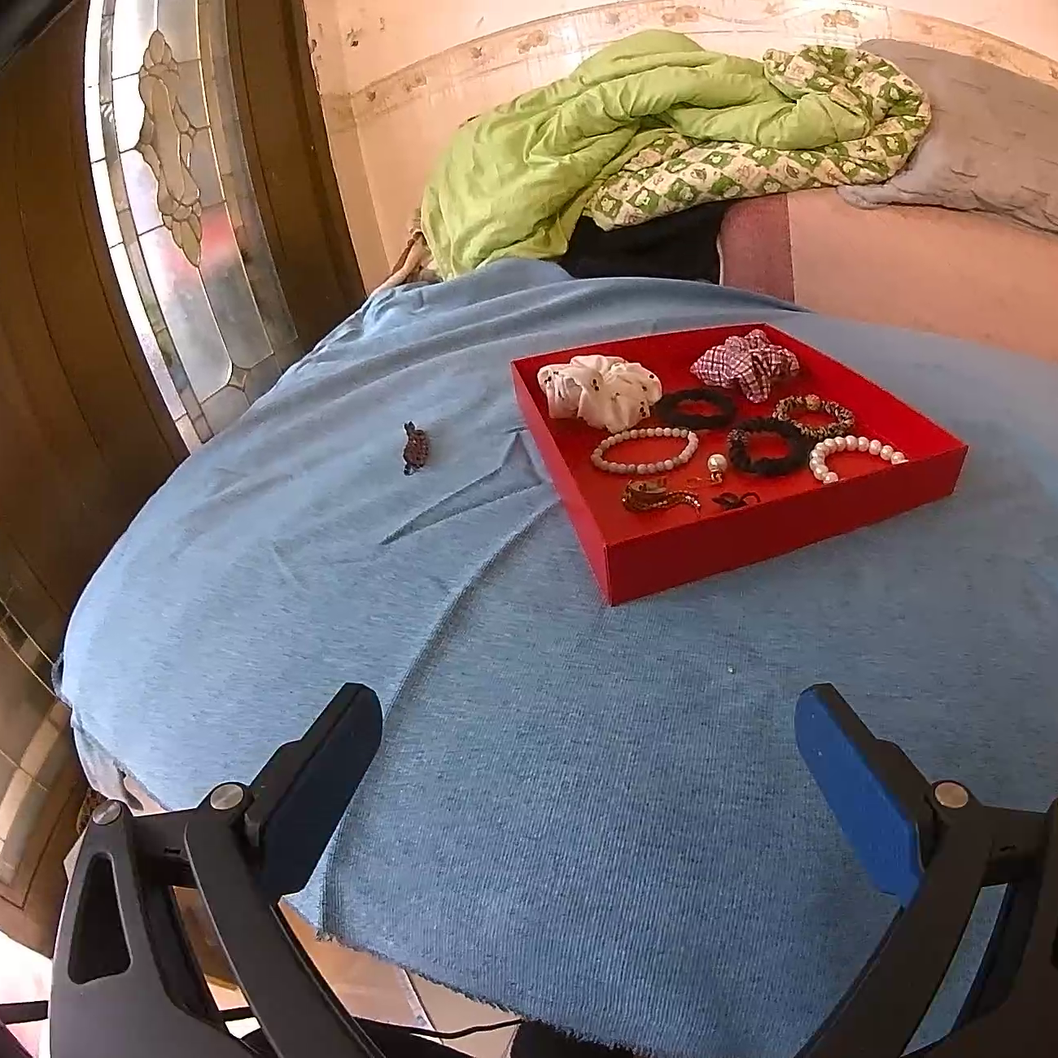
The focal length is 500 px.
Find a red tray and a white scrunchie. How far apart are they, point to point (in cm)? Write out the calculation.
Red tray: at (649, 553), depth ≈ 20.7 cm
White scrunchie: at (614, 395), depth ≈ 32.4 cm
Difference across the image ≈ 10.3 cm
Depth difference = 32.4 - 20.7 = 11.7 cm
Distance = √(difference across the image² + depth difference²) = √(10.3² + 11.7²) = 15.6 cm
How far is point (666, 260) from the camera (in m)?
0.66
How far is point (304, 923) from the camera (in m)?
0.12
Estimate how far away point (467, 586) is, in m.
0.23
